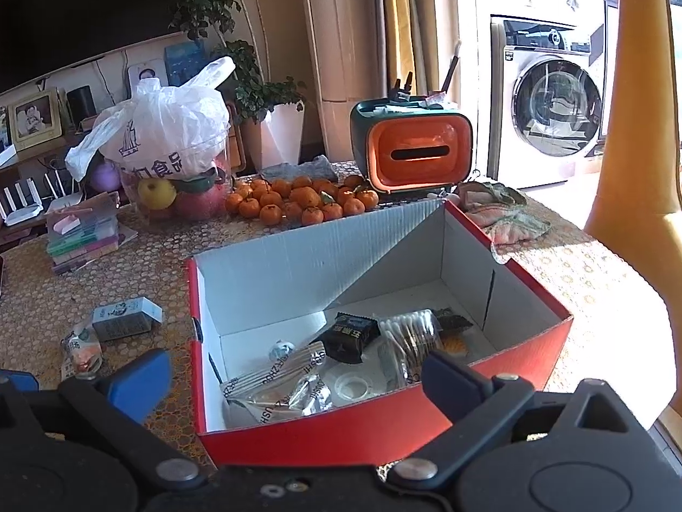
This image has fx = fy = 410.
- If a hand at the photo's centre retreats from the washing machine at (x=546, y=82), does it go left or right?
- left
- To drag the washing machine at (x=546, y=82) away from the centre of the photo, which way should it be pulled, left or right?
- right
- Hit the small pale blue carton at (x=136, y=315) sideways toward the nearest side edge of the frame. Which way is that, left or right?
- left
